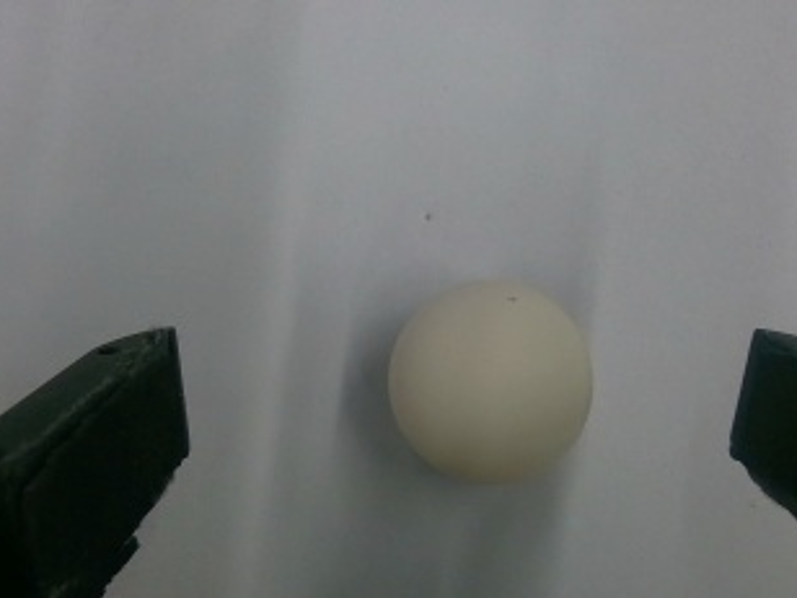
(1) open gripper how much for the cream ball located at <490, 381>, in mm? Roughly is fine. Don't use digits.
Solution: Thirty-nine millimetres.
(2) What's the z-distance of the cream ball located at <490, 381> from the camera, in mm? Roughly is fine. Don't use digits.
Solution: Ninety-nine millimetres.
